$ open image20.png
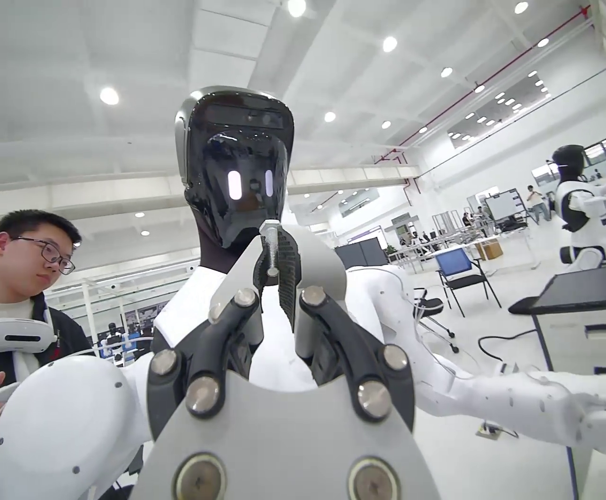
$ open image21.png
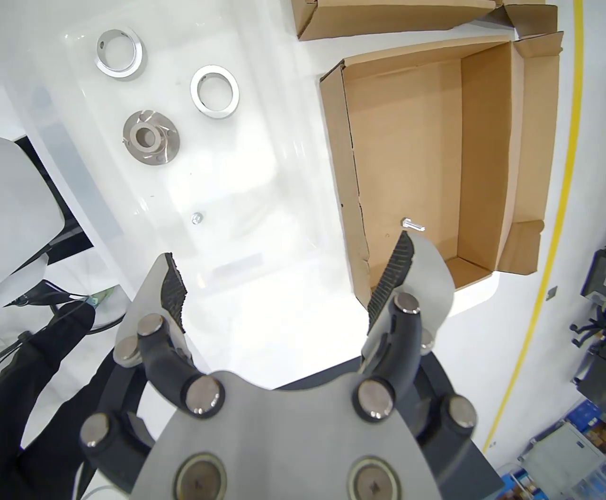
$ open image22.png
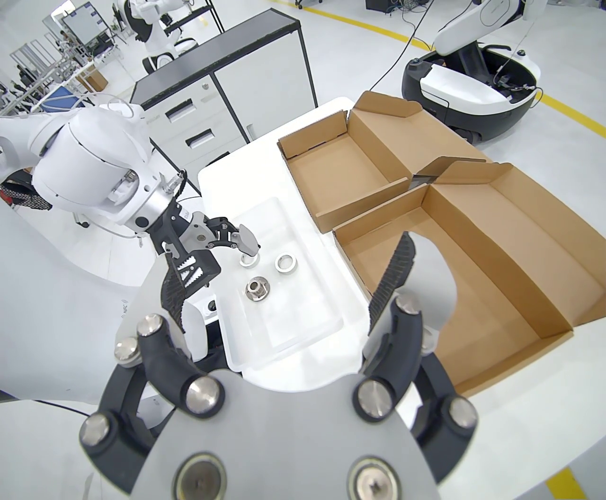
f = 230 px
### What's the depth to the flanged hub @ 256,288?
0.48 m

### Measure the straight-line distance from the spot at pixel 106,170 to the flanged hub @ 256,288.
0.32 m

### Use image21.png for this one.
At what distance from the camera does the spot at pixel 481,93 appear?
0.28 m

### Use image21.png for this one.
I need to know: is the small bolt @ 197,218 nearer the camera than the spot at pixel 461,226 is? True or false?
true

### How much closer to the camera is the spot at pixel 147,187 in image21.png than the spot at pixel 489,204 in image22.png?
0.18 m

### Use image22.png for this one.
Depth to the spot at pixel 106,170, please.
0.25 m

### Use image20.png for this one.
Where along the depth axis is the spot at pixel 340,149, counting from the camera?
6.21 m

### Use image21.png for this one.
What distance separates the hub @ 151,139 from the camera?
0.24 m

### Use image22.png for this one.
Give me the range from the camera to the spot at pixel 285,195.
0.63 m

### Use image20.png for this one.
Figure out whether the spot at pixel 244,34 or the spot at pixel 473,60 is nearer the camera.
the spot at pixel 244,34

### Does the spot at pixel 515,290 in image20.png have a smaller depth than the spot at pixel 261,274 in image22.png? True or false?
false

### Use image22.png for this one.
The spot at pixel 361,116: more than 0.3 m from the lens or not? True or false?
true

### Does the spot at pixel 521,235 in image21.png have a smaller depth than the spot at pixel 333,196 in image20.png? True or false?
true

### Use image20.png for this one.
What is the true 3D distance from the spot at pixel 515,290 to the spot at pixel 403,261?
2.76 m

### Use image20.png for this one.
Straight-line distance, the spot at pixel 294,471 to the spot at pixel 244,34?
4.38 m

